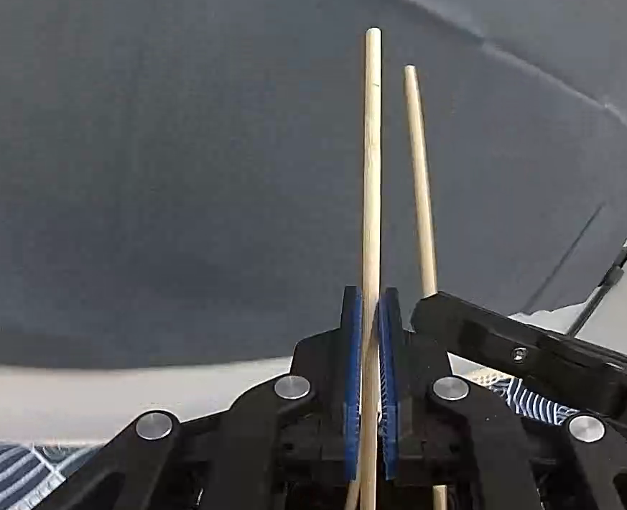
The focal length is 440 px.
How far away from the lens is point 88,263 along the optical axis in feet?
0.797

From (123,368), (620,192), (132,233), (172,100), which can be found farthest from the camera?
(620,192)

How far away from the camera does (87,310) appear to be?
0.265 metres

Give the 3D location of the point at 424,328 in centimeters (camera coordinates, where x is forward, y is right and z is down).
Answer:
(15.0, 3.8, 2.6)

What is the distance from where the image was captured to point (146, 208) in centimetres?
23.6

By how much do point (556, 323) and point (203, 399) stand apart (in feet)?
2.082

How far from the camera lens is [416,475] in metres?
0.071

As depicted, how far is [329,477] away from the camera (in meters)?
0.073

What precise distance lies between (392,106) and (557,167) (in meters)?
0.232

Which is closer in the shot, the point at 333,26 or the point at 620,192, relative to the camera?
the point at 333,26

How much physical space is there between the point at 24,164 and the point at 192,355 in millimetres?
200

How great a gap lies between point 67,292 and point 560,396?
0.872 feet

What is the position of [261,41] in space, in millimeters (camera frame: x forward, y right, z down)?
(199, -28, -104)

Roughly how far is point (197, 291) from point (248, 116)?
128 millimetres

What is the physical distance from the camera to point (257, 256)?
0.968ft

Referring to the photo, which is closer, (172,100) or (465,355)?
(465,355)

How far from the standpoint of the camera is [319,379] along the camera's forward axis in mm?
88

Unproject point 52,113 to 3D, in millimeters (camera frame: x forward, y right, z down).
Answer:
(178, -128, -62)

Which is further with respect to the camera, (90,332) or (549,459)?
(90,332)

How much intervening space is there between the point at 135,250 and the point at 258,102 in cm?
11.4

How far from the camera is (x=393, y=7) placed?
21.2 cm

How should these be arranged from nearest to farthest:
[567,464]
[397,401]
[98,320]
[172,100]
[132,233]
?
[567,464], [397,401], [172,100], [132,233], [98,320]

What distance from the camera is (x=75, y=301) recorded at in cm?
25.6
